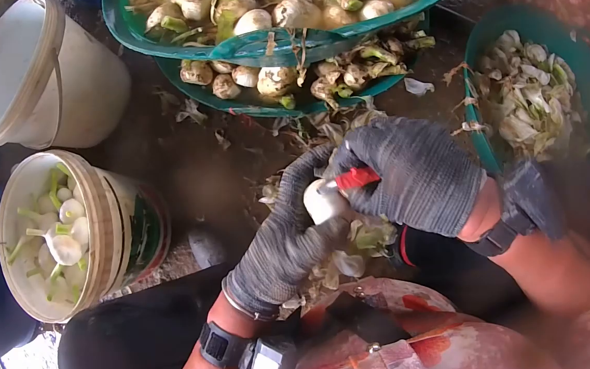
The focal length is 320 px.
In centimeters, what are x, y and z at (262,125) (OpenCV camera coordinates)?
(-7.2, -13.3, 70.0)

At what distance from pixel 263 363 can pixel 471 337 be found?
17.6cm

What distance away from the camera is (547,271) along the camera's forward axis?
20.9cm

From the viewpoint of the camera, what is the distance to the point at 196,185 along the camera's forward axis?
702 millimetres

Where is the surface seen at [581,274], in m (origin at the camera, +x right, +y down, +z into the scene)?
(0.256, 0.068, 0.191)

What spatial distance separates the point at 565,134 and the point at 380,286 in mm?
555

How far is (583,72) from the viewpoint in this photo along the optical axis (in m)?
0.56

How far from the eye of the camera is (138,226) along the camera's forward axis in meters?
0.53

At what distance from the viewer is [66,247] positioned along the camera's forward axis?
41.0 centimetres

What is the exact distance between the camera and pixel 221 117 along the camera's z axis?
2.332 feet

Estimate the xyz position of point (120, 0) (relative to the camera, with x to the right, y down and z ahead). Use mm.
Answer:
(-266, -290, 372)

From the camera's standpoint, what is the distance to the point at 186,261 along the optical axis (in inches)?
27.09

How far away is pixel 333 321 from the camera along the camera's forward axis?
324mm

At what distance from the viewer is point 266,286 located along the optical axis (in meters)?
0.25

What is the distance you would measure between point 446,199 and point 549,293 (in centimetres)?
15.5
